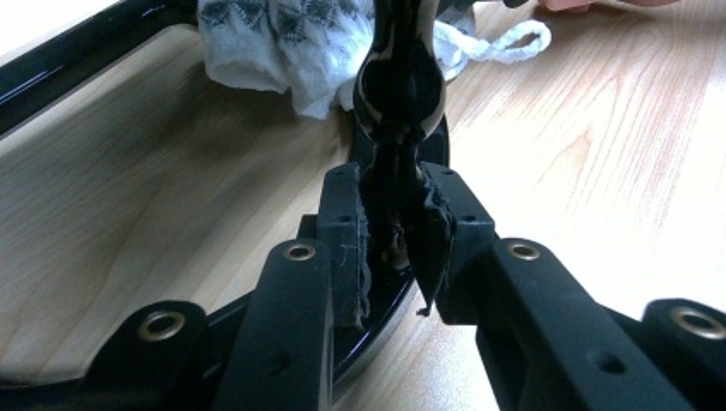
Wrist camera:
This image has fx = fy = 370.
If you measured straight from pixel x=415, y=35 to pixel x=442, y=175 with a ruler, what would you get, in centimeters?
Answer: 4.0
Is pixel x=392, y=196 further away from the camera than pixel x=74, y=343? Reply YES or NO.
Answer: NO
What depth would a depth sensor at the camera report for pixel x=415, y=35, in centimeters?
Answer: 7.2
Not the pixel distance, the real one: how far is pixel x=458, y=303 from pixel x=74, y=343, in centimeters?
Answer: 12.3
